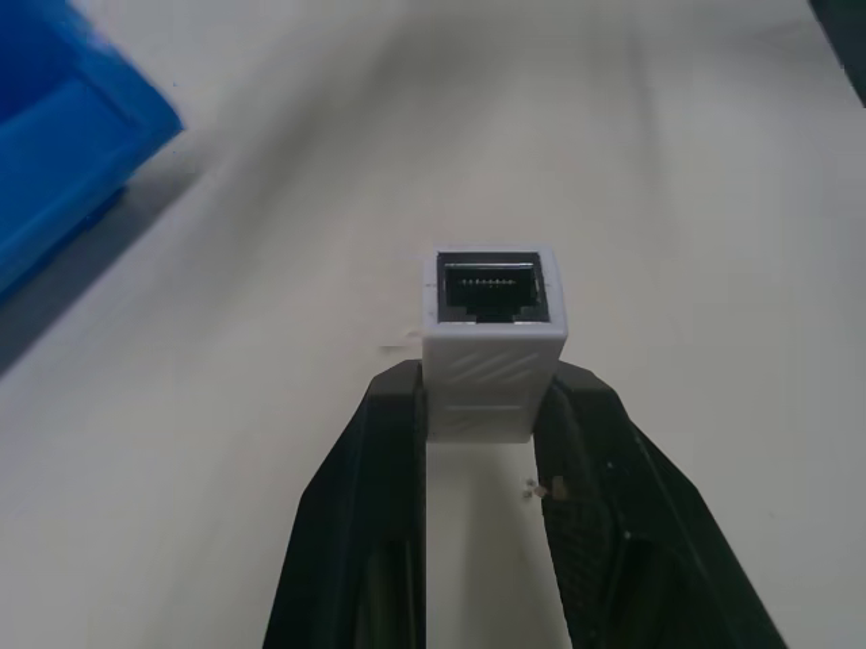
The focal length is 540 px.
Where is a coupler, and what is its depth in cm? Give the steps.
Location: (493, 346)
Edge pixels: (422, 344), (563, 344)
Apparent size = 563 - 422 = 141 px
True size ~ 2.0 cm
Depth = focal length * true size / apparent size = 540 * 2.0 / 141 = 7.7 cm
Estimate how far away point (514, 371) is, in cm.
8.2
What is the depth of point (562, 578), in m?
0.078
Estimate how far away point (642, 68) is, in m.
0.242
